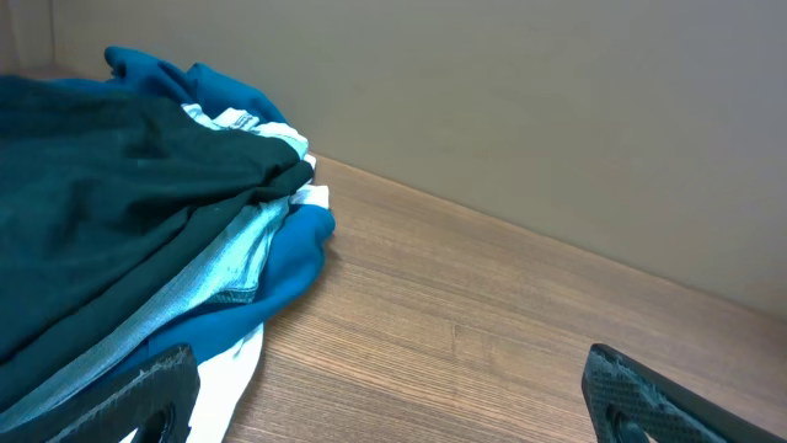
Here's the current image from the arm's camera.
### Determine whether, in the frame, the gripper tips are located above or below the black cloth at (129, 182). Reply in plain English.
In the frame, the gripper tips are below the black cloth at (129, 182).

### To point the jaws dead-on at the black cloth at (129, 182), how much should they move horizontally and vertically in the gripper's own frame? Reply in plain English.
The alignment correction needed for the black cloth at (129, 182) in gripper coordinates is 201 mm left and 33 mm down.

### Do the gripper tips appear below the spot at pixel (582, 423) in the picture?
No.

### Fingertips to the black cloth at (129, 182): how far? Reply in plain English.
The distance separating the black cloth from the fingertips is 294 mm.

